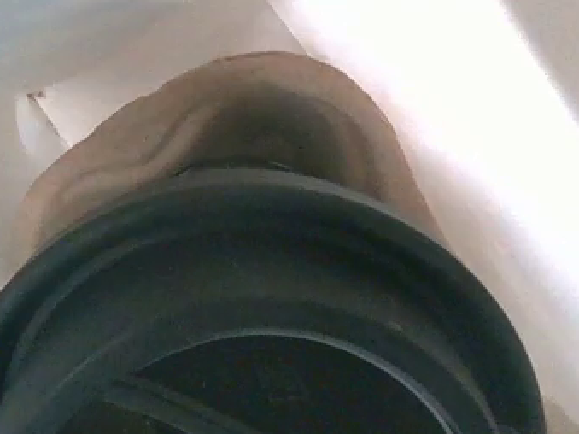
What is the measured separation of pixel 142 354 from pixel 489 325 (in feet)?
0.170

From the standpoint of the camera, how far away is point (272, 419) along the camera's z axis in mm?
88

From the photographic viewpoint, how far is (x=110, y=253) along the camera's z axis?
3.56 inches

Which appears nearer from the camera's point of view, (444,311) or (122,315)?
(122,315)

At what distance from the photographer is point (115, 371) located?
76 millimetres

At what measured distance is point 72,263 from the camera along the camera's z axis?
0.090 m

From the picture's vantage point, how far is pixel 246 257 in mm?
86

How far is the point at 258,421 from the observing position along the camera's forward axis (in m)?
0.088

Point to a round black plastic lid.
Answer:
(255, 334)

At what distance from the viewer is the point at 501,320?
101mm

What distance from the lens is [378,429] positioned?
89mm

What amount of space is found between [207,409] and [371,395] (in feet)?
0.070

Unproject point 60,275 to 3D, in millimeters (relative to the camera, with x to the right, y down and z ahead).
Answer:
(-32, 8, 90)

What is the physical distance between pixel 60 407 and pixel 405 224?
0.052 meters

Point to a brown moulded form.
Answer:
(204, 146)

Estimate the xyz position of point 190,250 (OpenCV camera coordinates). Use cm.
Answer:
(-1.3, 0.4, 8.8)
